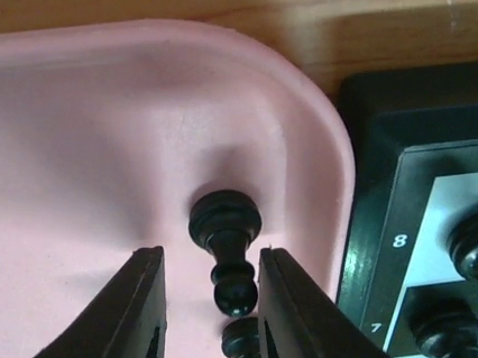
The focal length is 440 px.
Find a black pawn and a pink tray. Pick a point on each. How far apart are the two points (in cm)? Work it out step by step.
Black pawn: at (226, 220), depth ≈ 9.2 cm
Pink tray: at (28, 156), depth ≈ 8.4 cm
Offset across the image ≈ 4.1 cm
Depth offset = 9.2 − 8.4 = 0.8 cm
Total distance = √(offset across the image² + depth offset²) = √(4.1² + 0.8²) = 4.2 cm
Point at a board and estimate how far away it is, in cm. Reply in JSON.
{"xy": [450, 137], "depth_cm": 7.2}
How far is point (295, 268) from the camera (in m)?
0.079
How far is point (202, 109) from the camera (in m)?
0.081
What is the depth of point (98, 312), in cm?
6.4
